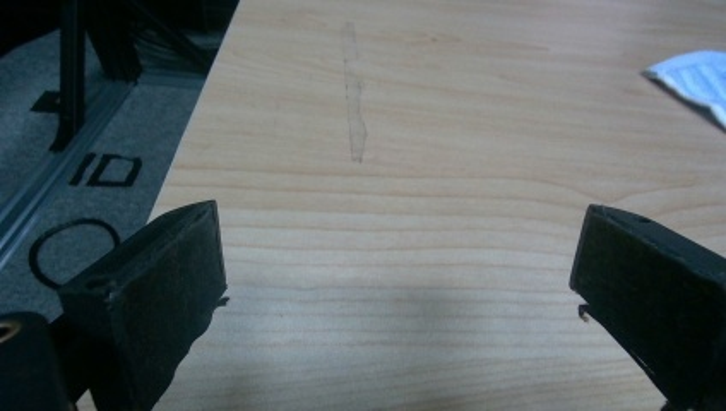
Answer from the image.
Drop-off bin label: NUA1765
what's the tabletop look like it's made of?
It looks like wood or a wood-effect laminate.
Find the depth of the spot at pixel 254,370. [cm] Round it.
Measured from the camera, the spot at pixel 254,370 is 11 centimeters away.
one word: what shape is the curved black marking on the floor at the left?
Circle
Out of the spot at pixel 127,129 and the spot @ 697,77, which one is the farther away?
Comparing the spot @ 697,77 and the spot at pixel 127,129, the more distant object is the spot at pixel 127,129.
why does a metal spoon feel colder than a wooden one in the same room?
Metal conducts heat away from your hand faster than wood does.
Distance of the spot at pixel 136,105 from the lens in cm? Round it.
As far as I can tell, the spot at pixel 136,105 is 109 centimeters from the camera.
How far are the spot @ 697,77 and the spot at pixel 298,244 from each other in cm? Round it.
The 3D distance between the spot @ 697,77 and the spot at pixel 298,244 comes to 31 centimeters.
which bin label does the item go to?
Bin NUA1765
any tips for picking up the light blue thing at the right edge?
Pinch it lightly by an edge, since it looks thin and easy to crumple.
